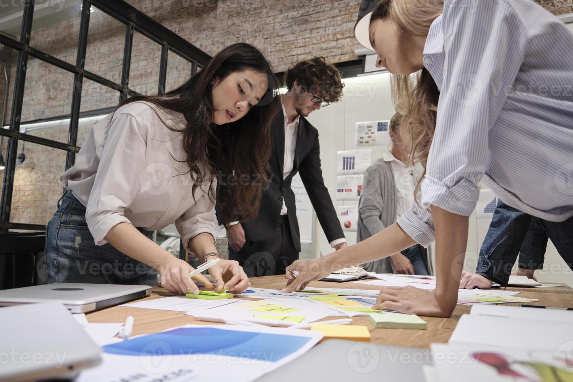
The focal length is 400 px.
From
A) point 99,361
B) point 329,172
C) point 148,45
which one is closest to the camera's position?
point 99,361

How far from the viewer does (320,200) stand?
2559 millimetres

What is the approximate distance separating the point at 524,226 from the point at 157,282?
1344mm

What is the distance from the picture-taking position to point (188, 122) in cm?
133

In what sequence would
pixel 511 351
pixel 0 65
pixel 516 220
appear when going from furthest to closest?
pixel 0 65 → pixel 516 220 → pixel 511 351

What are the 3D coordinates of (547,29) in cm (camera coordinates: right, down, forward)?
(47, -29, 72)

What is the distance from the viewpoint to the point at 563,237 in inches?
42.1

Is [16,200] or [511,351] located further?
[16,200]

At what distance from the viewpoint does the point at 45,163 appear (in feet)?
8.60

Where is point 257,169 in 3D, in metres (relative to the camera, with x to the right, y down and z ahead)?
(-0.12, -0.09, 1.68)

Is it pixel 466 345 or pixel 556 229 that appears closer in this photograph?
pixel 466 345

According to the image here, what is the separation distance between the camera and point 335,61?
14.1 ft

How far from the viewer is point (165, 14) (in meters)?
5.14

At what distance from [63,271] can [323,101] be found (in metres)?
1.70

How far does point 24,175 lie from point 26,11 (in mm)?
1008

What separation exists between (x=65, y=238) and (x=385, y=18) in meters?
1.11

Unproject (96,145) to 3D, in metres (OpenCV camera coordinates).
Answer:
(-0.58, -0.14, 1.23)

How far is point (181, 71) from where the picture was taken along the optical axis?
4.05 meters

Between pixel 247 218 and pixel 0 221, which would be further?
pixel 0 221

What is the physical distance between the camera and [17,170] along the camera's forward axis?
2443 millimetres

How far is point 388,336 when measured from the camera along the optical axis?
0.58 metres

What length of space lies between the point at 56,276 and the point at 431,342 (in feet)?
3.65

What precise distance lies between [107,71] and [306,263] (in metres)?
2.68
